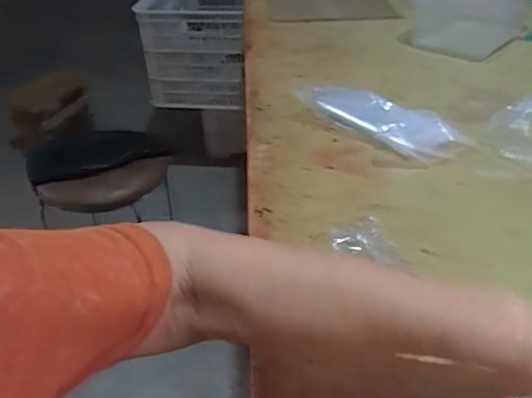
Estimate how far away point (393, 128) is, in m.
0.71
